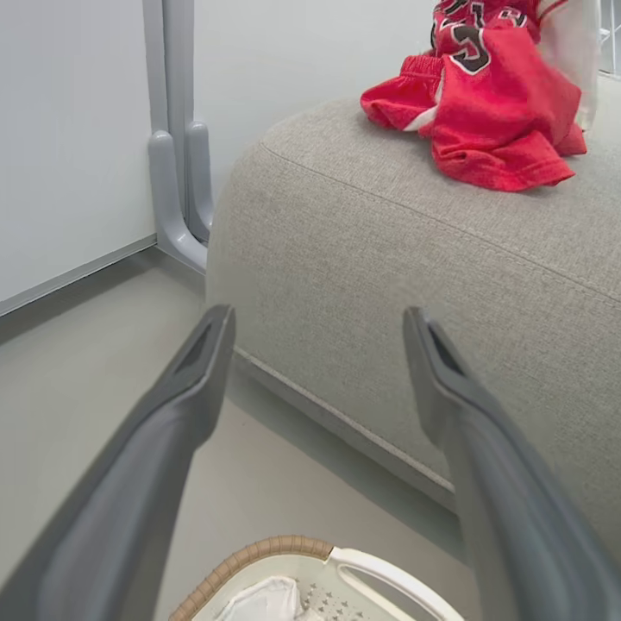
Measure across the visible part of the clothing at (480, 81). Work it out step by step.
Real span ≈ 15.0 cm
Edge pixels: (431, 41), (569, 154)
Span in the image = √((569 - 431)² + (154 - 41)²) = 178 px
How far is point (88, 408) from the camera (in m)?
0.45
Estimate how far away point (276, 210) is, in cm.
35.6
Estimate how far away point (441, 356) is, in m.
0.10
